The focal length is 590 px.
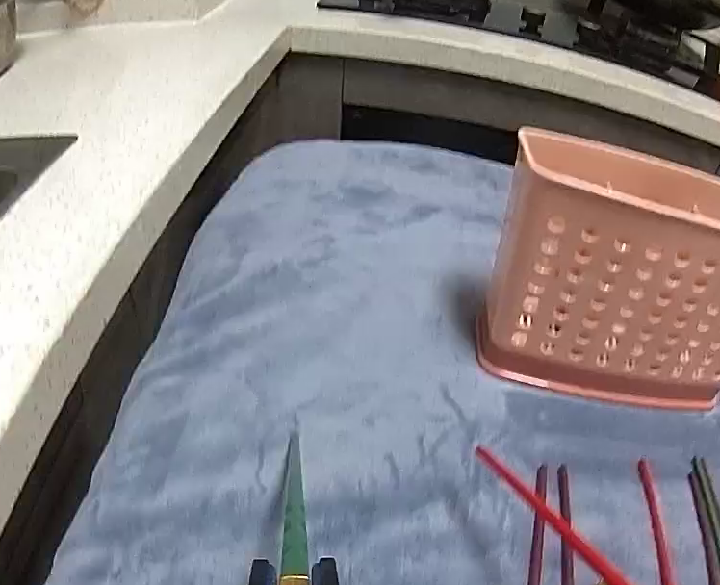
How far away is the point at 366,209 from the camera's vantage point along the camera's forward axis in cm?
51.1

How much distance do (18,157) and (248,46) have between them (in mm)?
326

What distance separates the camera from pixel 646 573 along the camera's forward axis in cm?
27.1

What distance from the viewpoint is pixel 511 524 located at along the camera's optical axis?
0.290 metres

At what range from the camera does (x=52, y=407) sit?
11.76 inches

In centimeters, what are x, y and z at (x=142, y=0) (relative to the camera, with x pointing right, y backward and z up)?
(-29.2, -74.8, 44.1)

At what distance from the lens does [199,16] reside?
2.538ft

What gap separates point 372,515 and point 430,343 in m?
0.135

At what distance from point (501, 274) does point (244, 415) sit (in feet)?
0.573

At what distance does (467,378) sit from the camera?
36.7cm

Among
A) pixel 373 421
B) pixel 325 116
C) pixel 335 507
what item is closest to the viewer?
pixel 335 507

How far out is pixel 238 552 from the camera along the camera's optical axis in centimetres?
26.1

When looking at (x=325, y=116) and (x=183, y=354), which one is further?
(x=325, y=116)

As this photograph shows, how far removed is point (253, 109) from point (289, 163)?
0.136m

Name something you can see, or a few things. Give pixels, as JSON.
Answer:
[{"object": "green chopstick", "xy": [294, 527]}]

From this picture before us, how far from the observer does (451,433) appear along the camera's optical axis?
0.332 meters

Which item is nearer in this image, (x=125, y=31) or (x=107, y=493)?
(x=107, y=493)

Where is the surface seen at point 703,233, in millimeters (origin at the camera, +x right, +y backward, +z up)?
(184, -281, 41)
